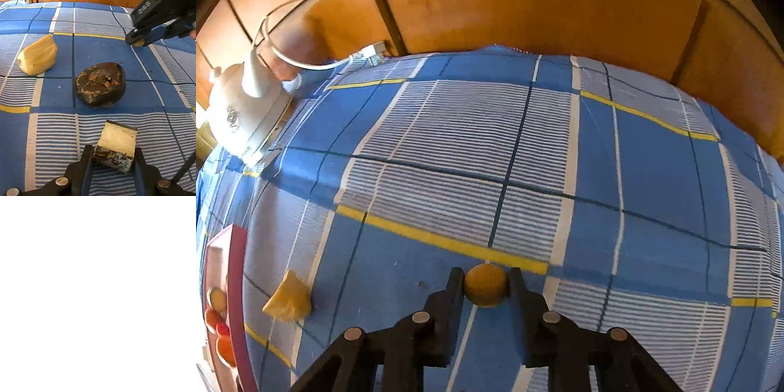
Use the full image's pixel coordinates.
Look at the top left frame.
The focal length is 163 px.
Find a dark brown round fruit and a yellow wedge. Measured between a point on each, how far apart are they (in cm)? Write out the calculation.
Dark brown round fruit: at (100, 88), depth ≈ 13.6 cm
Yellow wedge: at (38, 55), depth ≈ 15.2 cm
Offset across the image ≈ 7.8 cm
Depth offset = 15.2 − 13.6 = 1.6 cm
Straight-line distance = √(offset across the image² + depth offset²) = √(7.8² + 1.6²) = 8.0 cm
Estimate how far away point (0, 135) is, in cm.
10.1
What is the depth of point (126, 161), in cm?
10.3
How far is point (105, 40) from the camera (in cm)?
24.8
